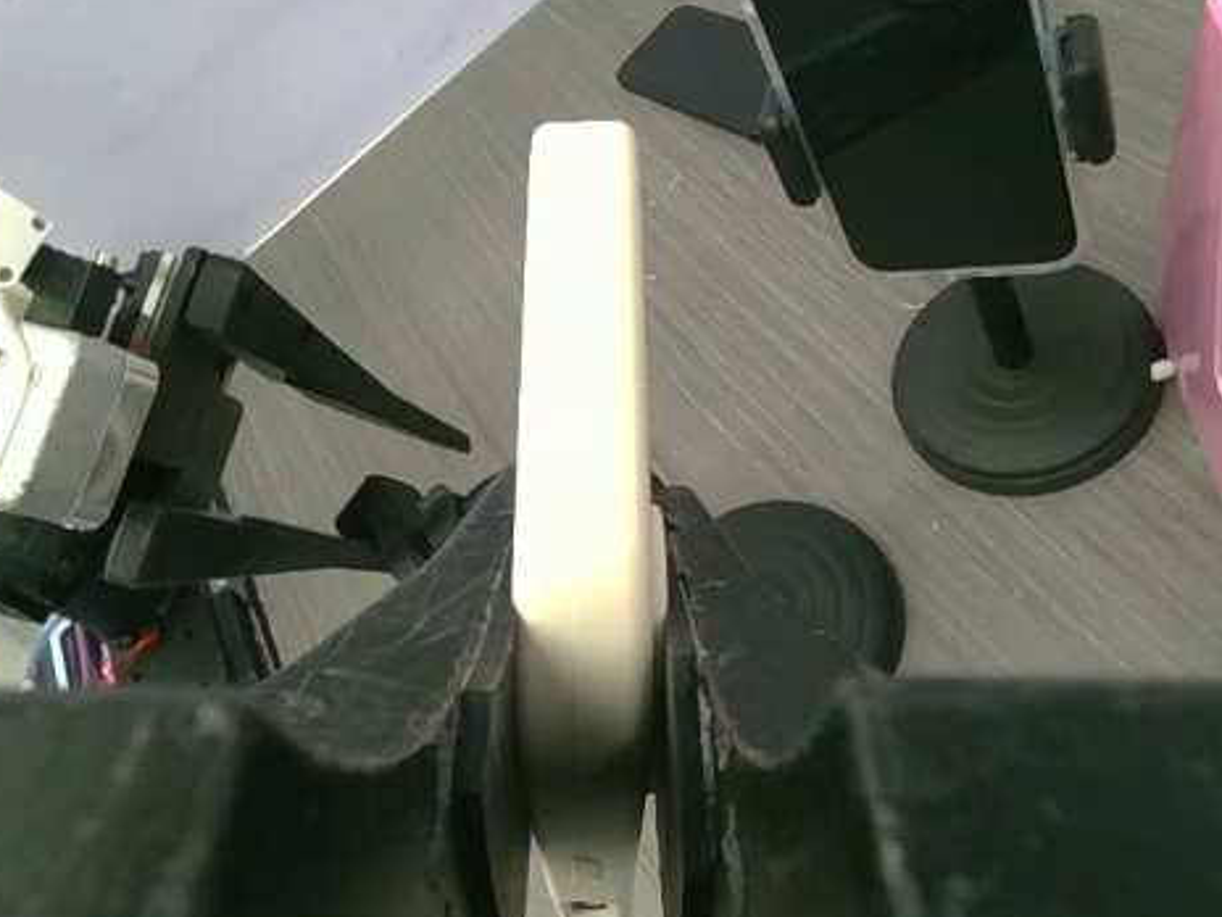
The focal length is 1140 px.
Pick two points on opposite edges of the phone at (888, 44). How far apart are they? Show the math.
Real size ≈ 7.4 cm
Edges: (767, 67), (1047, 15)
Size in pixels = √((1047 − 767)² + (67 − 15)²) = 285 px
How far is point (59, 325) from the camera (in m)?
0.259
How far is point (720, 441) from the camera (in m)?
0.556
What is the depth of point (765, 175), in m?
0.637
